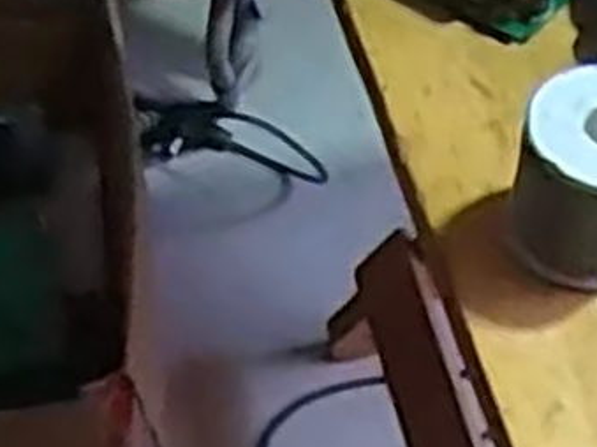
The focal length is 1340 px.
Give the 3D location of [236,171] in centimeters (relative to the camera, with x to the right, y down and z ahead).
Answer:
(-5.3, -4.5, 115.8)

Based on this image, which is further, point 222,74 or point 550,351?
point 222,74

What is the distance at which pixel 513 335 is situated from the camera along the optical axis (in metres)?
0.426

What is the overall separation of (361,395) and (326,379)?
0.098 ft

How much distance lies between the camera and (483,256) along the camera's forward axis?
44.3cm

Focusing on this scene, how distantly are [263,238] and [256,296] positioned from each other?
2.36 inches

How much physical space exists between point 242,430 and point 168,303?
0.391 feet

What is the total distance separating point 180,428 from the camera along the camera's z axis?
0.971 meters

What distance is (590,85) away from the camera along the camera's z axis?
0.426 meters

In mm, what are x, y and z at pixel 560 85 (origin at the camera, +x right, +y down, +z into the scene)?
(84, -44, 426)

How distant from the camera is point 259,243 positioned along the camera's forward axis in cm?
111.3

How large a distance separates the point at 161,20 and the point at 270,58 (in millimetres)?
150

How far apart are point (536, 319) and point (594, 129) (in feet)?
0.210

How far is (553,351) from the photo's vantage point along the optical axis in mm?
424

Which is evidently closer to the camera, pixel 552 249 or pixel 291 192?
pixel 552 249

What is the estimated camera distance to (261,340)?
1.060 m

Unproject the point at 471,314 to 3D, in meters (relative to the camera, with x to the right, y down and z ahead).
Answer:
(0.055, 0.029, 0.429)

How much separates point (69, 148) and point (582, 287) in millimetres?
714

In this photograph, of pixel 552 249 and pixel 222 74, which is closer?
pixel 552 249

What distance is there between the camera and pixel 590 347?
425 mm

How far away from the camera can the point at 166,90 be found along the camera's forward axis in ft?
3.916
